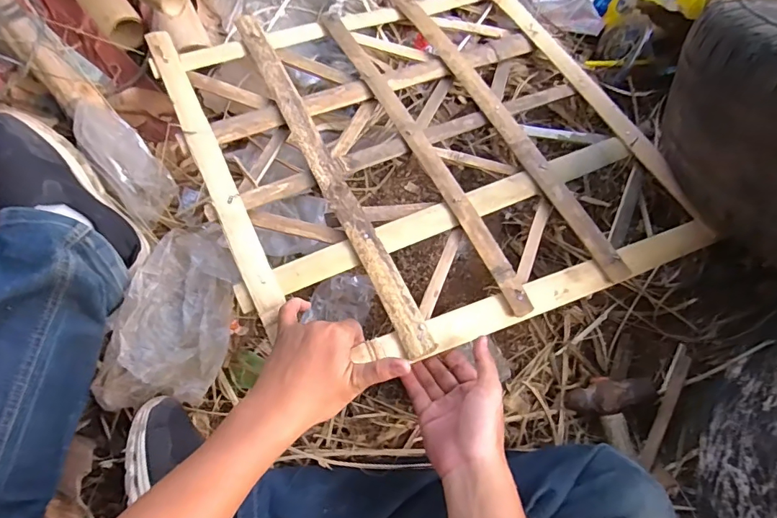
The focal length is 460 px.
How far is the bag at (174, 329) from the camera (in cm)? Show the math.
Edges: (192, 228), (138, 406)
True size ~ 21.9 cm
Size in pixels = sqrt((192 - 138)**2 + (406 - 228)**2) = 186 px
Distance from the camera = focal length * true size / size in pixels = 460 * 21.9 / 186 = 54.2 cm
